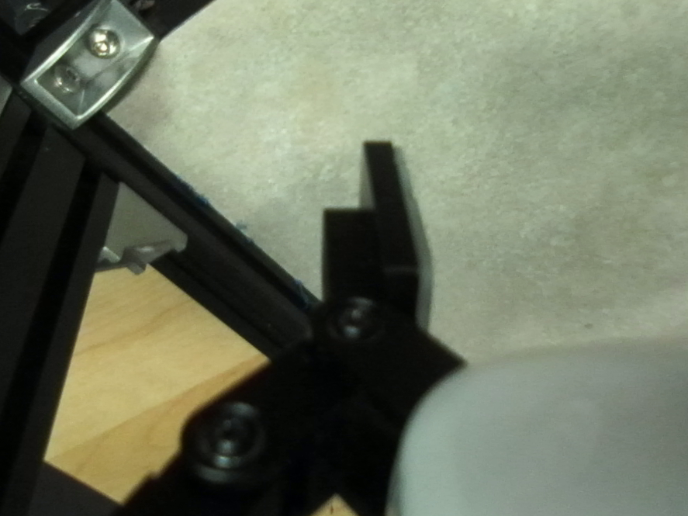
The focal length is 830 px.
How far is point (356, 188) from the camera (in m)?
0.266
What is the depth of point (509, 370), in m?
0.079
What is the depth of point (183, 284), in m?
0.263
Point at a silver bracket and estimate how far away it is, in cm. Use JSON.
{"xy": [90, 55], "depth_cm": 22.6}
